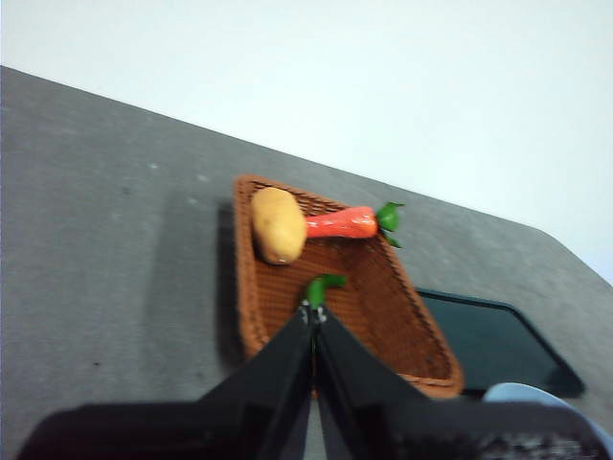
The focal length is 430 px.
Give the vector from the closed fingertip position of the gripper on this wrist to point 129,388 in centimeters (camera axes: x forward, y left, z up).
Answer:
(16.3, 12.4, -8.0)

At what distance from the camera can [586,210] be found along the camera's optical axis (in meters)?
1.173

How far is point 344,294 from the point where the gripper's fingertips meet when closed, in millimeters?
354

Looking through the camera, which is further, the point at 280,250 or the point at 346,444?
the point at 280,250

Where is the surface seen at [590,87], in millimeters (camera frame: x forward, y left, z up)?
(924, -586, 303)

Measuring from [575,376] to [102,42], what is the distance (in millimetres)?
794

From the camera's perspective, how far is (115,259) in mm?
390

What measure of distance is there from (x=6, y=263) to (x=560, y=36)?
3.111 ft

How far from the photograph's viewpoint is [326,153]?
0.843 meters

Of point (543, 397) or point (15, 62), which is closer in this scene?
point (543, 397)

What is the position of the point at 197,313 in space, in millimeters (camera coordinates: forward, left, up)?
(379, 101, -72)

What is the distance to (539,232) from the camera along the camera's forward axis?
113.7 cm

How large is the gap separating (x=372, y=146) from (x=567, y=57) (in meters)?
0.422

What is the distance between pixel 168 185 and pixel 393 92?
46.8cm

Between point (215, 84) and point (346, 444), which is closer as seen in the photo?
point (346, 444)

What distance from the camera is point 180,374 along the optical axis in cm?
32.2

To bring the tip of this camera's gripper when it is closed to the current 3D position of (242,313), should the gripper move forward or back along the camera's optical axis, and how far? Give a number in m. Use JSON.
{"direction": "forward", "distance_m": 0.181}

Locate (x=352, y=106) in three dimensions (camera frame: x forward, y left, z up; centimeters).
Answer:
(79.9, -7.2, 22.7)

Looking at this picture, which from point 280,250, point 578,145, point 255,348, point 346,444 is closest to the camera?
point 346,444

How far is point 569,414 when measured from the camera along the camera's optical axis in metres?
0.055

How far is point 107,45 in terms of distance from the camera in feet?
2.068

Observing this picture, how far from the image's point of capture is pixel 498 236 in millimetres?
959

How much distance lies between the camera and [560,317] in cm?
72.7

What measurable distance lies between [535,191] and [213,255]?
2.940ft

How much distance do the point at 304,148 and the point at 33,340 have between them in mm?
600

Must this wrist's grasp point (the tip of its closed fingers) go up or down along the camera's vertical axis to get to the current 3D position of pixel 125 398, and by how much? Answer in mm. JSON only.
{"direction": "down", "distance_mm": 84}

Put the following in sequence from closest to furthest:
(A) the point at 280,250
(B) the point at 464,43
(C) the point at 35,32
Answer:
1. (A) the point at 280,250
2. (C) the point at 35,32
3. (B) the point at 464,43
